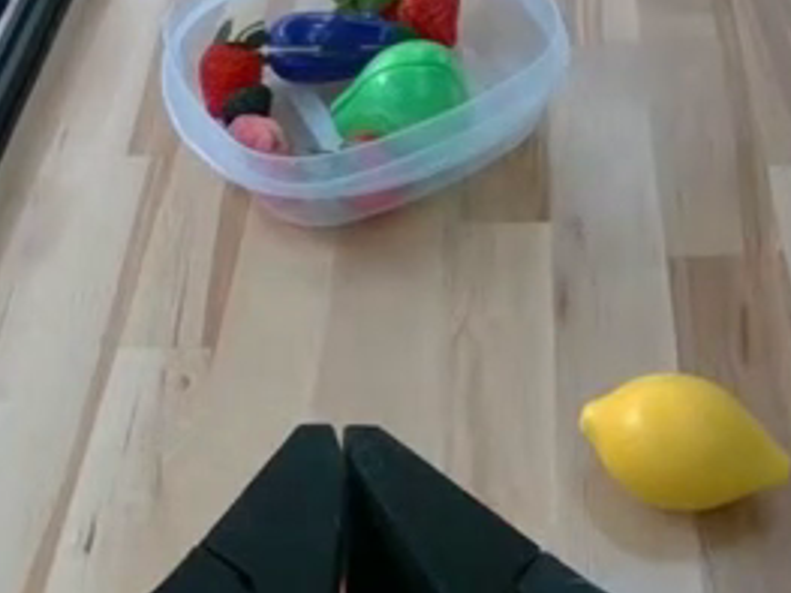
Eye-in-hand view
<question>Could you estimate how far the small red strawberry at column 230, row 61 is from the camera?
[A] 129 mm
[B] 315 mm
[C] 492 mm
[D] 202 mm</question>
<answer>C</answer>
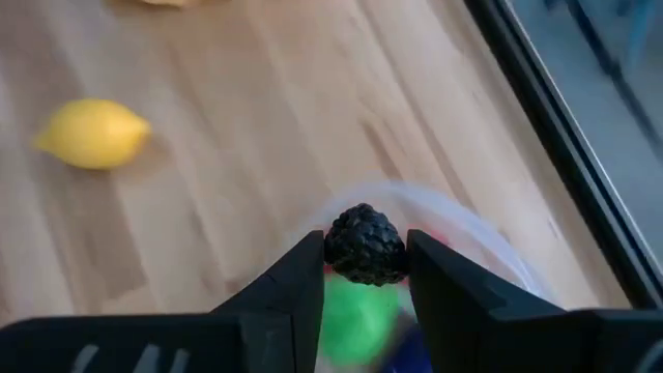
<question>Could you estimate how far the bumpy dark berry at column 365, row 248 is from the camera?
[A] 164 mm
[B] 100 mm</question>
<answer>B</answer>
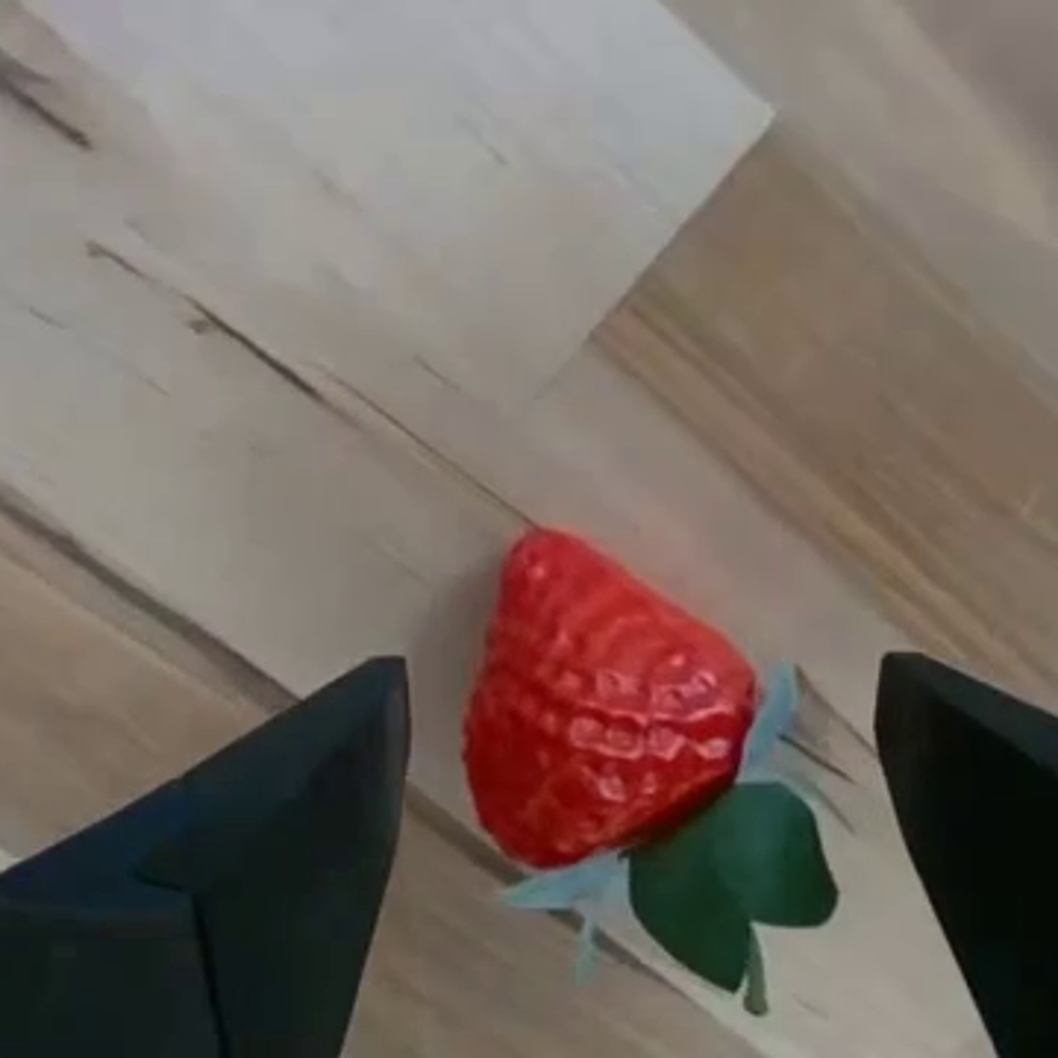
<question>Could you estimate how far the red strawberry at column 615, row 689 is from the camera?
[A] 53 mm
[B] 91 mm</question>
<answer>B</answer>
